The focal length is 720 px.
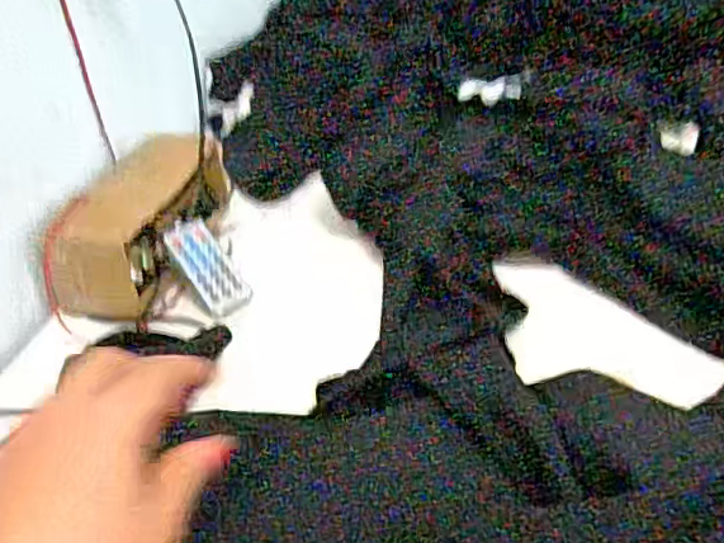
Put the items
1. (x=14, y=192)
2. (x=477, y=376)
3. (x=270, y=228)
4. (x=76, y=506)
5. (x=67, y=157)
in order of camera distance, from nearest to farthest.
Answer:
(x=76, y=506) → (x=477, y=376) → (x=14, y=192) → (x=67, y=157) → (x=270, y=228)

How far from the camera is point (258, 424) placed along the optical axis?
16.39 inches

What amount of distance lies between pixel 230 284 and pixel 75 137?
190mm

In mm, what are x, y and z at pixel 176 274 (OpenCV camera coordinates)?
(-153, 3, 594)

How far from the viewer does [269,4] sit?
103.9 centimetres

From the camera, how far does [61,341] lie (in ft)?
1.732

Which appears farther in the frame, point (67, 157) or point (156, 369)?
point (67, 157)

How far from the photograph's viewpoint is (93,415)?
26.3cm

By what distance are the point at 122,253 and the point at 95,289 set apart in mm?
35

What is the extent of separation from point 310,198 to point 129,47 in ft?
0.722

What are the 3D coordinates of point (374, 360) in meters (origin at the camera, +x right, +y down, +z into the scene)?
(0.008, 0.058, 0.469)

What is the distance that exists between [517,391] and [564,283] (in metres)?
0.146

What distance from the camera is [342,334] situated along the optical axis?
52.9 centimetres

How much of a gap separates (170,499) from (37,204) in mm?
381

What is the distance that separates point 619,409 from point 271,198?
0.408 metres

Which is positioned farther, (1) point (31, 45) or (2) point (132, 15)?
(2) point (132, 15)

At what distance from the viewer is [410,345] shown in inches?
18.80

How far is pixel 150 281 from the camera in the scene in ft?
1.919

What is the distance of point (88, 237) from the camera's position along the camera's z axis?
0.539 meters

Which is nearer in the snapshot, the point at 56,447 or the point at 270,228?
the point at 56,447

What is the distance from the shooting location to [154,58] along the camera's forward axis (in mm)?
708

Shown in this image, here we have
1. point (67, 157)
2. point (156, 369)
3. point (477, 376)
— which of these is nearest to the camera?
point (156, 369)

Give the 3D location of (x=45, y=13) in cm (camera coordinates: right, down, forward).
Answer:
(-25.6, -20.9, 58.0)
